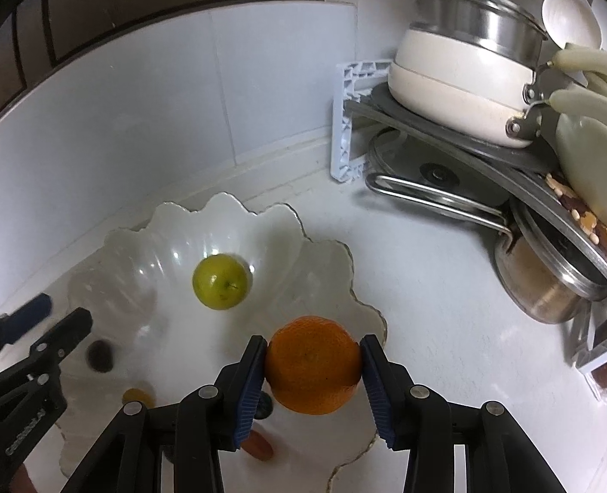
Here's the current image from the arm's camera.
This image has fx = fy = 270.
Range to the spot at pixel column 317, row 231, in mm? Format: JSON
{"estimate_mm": 299}

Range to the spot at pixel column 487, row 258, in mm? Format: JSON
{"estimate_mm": 264}

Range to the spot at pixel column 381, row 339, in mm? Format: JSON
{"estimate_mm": 143}

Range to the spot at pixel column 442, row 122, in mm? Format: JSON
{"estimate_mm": 193}

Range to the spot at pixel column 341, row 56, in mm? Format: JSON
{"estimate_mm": 282}

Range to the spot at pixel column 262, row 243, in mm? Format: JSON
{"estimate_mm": 229}

